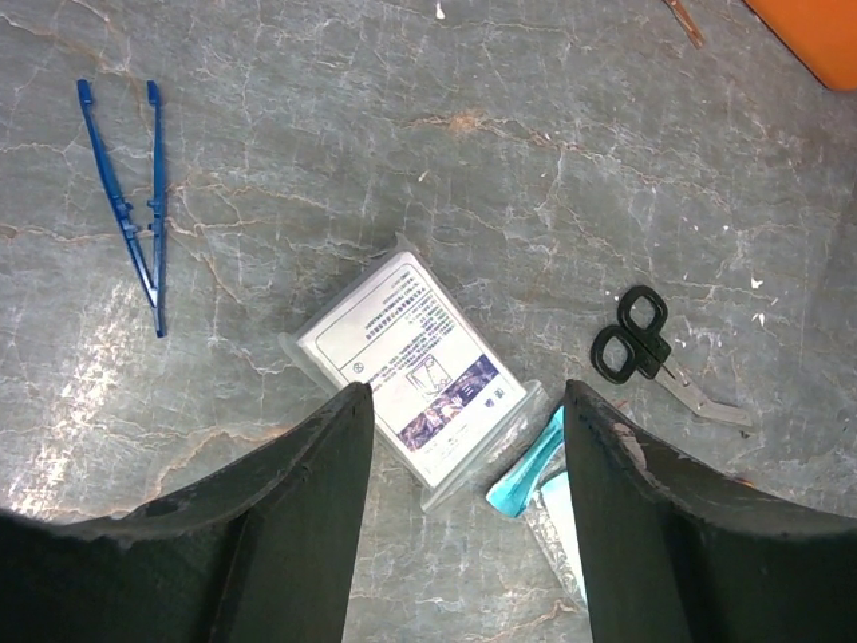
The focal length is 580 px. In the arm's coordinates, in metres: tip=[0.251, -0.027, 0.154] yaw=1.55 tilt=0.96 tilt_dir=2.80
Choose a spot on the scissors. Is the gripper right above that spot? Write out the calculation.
Scissors: pixel (647, 361)
Spot straight below the gripper: (357, 366)
Error right in the picture: about 0.180 m
Error up in the picture: about -0.004 m
Picture right, in the arm's axes = (cos(yaw), sin(yaw)) = (cos(1.55), sin(1.55)) = (0.021, 1.000)
Picture up, in the arm's axes = (-sin(yaw), cos(yaw)) = (-1.000, 0.021)
Move = error right * picture right + error up * picture up = 0.180 * (0.021, 1.000) + (-0.004) * (-1.000, 0.021) = (0.008, 0.180) m
New position = tip + move = (0.251, -0.027) + (0.008, 0.180) = (0.259, 0.153) m
Length of the move = sqrt(0.008^2 + 0.180^2) = 0.180 m
Lined up (within 0.02 m)? 0.180 >= 0.02, so no
